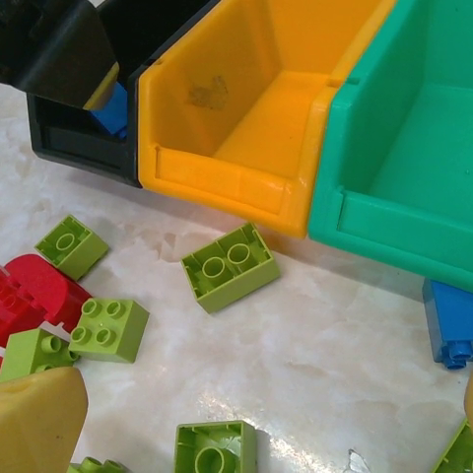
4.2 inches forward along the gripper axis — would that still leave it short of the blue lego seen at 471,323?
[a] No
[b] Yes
[a] No
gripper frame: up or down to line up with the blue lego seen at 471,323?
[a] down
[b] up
[a] down
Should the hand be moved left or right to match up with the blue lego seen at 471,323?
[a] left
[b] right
[b] right
